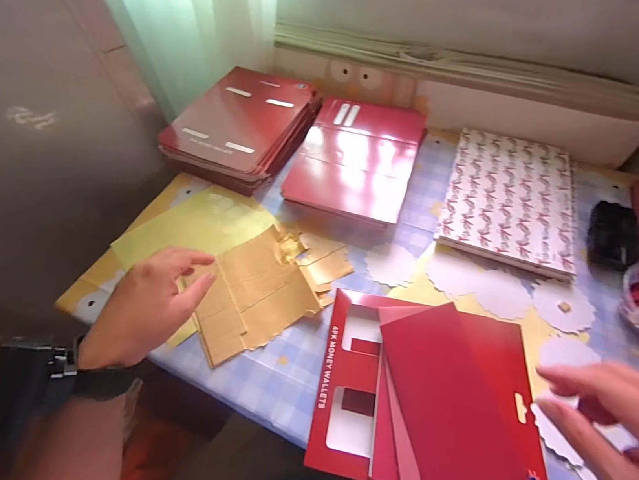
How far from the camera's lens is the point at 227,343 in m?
0.385

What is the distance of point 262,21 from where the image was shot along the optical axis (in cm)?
58.1

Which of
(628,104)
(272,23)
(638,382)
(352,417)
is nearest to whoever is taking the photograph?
(638,382)

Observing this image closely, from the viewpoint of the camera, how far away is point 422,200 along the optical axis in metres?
0.509

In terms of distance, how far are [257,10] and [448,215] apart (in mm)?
505

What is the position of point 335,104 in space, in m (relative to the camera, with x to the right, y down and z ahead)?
(0.032, -0.265, 0.599)

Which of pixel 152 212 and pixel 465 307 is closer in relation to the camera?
pixel 465 307

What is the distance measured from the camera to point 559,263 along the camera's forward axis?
0.412 metres

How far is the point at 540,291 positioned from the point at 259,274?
38.4cm

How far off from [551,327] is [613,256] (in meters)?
0.155

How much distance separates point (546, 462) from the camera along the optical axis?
0.309 m

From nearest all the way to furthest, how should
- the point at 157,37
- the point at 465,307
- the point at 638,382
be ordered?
the point at 638,382, the point at 465,307, the point at 157,37

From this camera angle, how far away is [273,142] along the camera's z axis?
20.55 inches

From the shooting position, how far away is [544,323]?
0.389 meters

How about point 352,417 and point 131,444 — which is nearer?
point 352,417

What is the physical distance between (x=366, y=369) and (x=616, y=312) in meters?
0.330

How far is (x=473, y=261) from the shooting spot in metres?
0.438

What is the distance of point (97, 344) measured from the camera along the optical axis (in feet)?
0.836

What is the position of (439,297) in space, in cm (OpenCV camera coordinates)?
(16.2, 7.7, 41.4)

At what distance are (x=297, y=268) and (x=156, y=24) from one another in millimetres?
679

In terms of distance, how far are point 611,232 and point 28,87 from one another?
137.3 centimetres

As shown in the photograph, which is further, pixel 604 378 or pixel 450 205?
pixel 450 205

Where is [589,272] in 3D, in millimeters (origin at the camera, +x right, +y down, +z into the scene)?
(372, 45, 421)
